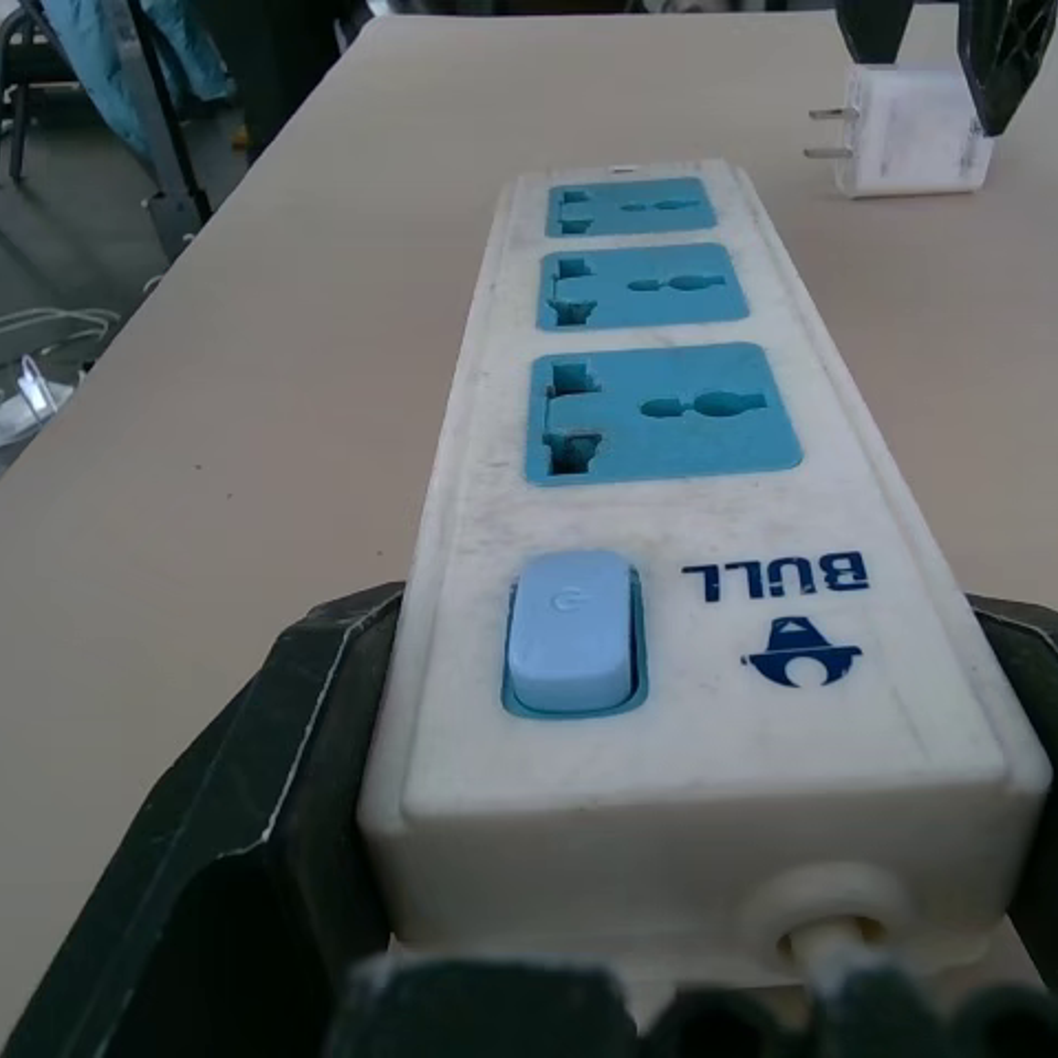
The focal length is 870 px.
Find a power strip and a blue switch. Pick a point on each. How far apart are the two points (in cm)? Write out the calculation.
Power strip: at (699, 717), depth ≈ 7.1 cm
Blue switch: at (574, 638), depth ≈ 7.3 cm
Difference across the image ≈ 1.2 cm
Depth difference = 7.3 − 7.1 = 0.2 cm
Straight-line distance = √(difference across the image² + depth difference²) = √(1.2² + 0.2²) = 1.2 cm
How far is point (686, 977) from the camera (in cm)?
7.1
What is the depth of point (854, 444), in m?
0.102
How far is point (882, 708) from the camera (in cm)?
7.0
